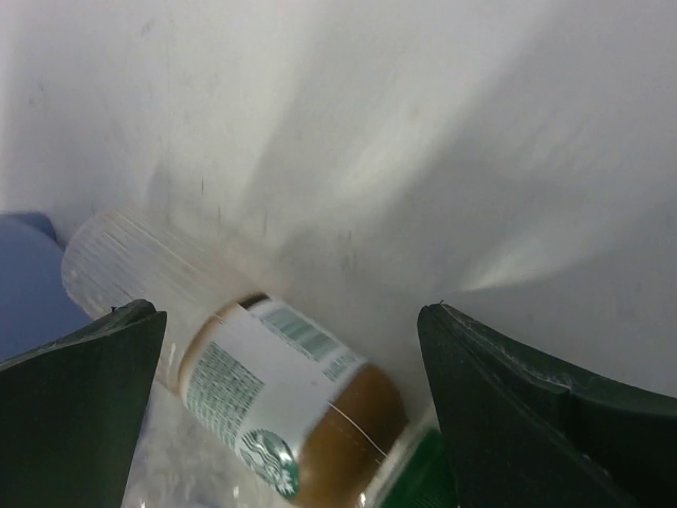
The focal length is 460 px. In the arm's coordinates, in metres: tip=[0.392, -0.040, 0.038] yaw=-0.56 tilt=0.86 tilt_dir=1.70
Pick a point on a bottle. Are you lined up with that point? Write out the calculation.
Bottle: at (291, 397)
Where the gripper would land if lowered straight down: (289, 309)
Error right in the image ≈ 0.013 m
Error up in the image ≈ -0.019 m
Image right, in the arm's axes = (cos(yaw), sin(yaw)) = (cos(-0.56), sin(-0.56)) = (0.847, -0.531)
Image up, in the arm's axes = (-sin(yaw), cos(yaw)) = (0.531, 0.847)
Move = error right × image right + error up × image up = 0.013 × (0.847, -0.531) + (-0.019) × (0.531, 0.847) = (0.001, -0.023) m
Goal = tip + move = (0.392, -0.040) + (0.001, -0.023) = (0.393, -0.063) m
Distance to move = √(0.001² + (-0.023)²) = 0.023 m
Lined up (within 0.02 m)? 0.023 ≥ 0.02, so no
